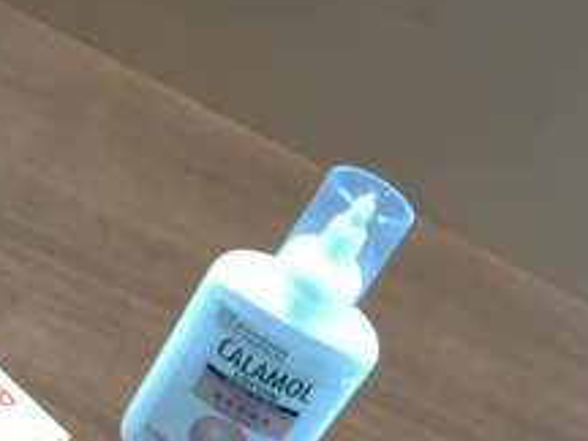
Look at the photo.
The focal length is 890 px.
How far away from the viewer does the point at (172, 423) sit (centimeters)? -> 31
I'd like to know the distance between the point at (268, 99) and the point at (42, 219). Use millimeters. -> 240
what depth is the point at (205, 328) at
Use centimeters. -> 30
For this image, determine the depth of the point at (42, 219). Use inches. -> 17
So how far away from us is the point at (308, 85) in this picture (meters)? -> 0.61
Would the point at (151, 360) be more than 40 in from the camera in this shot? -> no
